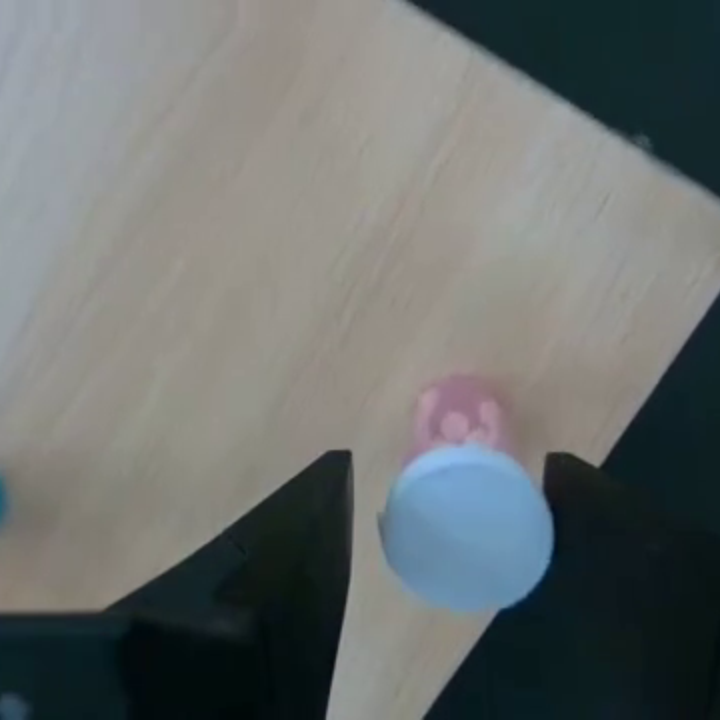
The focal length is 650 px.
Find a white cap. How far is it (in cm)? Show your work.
Pixel: (469, 529)
Edges: (406, 468), (529, 591)
Span in pixels = sqrt((529 - 406)^2 + (591 - 468)^2) = 174 px
Actual span ≈ 2.6 cm
Distance from the camera = focal length * actual span / span in pixels = 650 * 2.6 / 174 = 9.7 cm
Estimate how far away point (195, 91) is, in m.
0.14
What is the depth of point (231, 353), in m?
0.16
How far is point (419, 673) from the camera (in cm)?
17.7
